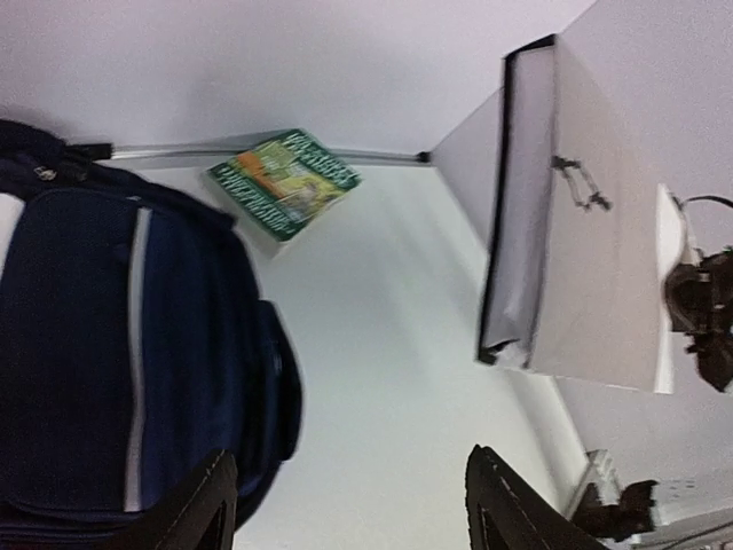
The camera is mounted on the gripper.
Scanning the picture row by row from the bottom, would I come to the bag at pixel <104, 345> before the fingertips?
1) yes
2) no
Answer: 2)
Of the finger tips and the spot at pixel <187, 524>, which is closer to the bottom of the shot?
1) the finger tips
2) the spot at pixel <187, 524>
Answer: 2)
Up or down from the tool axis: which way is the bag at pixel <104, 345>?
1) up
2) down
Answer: 2)
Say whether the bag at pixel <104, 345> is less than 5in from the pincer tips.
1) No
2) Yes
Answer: 1)
